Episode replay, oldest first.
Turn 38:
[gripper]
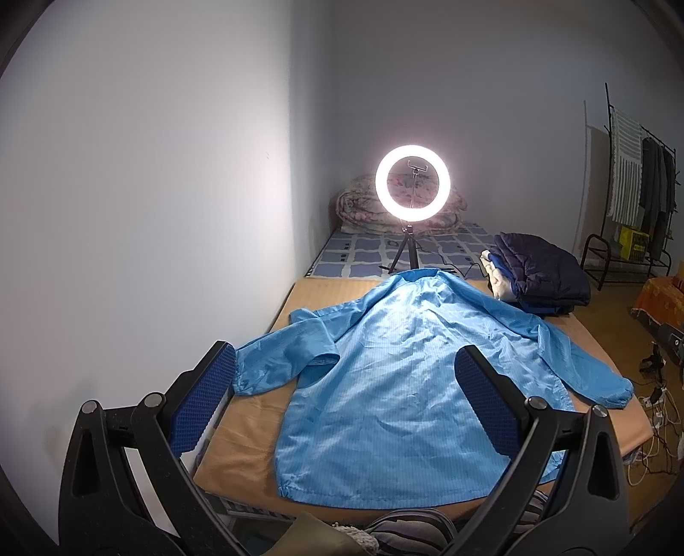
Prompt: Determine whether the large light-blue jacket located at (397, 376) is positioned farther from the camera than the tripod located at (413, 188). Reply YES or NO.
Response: NO.

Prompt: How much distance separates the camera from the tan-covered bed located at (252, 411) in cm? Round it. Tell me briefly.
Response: Around 44 cm.

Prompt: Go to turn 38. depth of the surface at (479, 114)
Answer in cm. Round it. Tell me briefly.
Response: Roughly 146 cm from the viewpoint.

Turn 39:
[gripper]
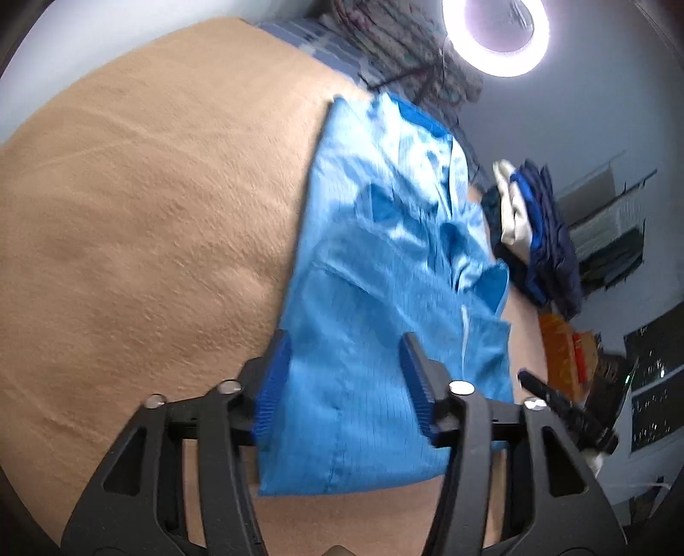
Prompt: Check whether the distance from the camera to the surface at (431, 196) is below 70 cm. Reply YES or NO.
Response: YES.

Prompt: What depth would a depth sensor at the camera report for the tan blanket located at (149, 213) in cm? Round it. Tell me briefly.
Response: Close to 12 cm.

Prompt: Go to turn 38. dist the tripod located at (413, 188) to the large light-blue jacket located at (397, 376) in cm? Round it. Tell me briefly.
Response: Straight line: 62 cm.

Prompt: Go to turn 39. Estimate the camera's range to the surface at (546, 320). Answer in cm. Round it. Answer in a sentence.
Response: I'd say 147 cm.

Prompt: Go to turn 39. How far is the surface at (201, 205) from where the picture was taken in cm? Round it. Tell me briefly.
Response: Estimated at 14 cm.

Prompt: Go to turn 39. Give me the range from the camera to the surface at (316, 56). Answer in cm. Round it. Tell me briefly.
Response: Close to 42 cm.

